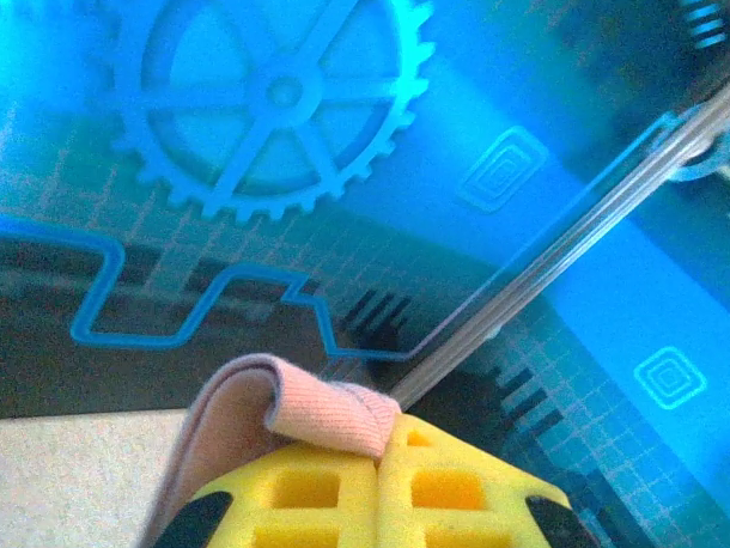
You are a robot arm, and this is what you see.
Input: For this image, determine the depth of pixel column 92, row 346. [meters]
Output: ~0.517 m.
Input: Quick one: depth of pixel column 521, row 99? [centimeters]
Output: ~52.8 cm.
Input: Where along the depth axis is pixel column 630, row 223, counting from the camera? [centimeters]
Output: ~75.9 cm.
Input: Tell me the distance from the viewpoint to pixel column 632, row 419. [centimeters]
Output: ~71.5 cm.
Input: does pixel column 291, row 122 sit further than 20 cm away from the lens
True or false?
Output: True.
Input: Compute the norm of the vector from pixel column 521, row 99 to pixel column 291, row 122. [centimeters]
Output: ~27.5 cm.
